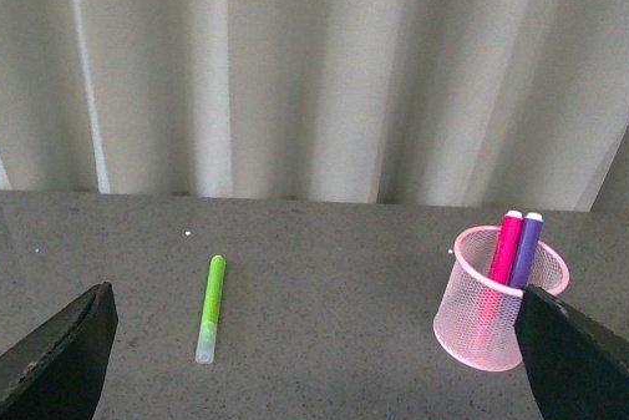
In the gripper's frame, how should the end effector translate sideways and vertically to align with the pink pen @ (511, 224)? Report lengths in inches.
6.8 in to the right, then 5.1 in down.

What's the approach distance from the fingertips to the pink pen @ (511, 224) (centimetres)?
23.0 cm.

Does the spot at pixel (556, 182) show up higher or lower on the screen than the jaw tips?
Higher.

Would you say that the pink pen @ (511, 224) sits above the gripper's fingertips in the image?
Yes.

